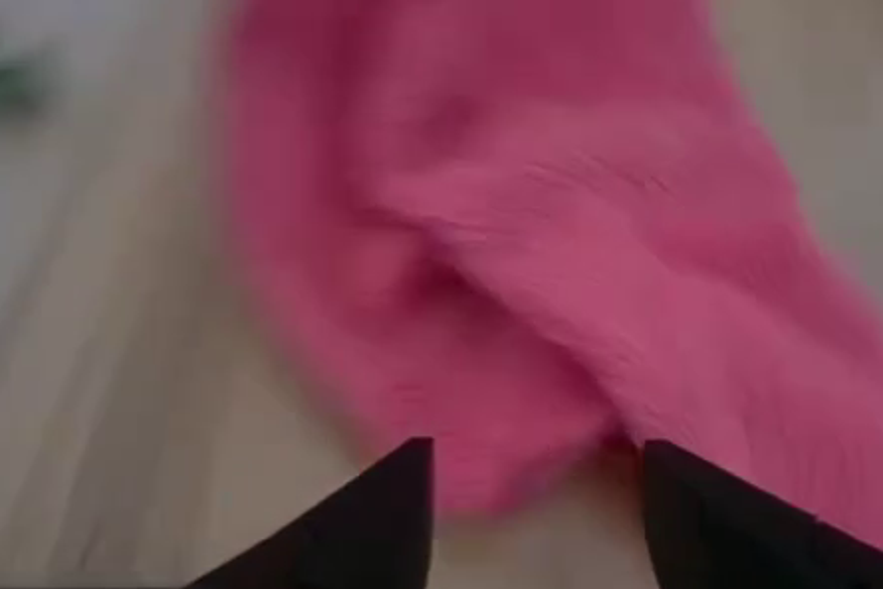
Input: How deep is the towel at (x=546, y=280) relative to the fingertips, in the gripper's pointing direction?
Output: 3.2 cm
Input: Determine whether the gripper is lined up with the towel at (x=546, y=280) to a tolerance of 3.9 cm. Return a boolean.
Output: true
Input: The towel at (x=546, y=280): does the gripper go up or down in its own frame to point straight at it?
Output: up
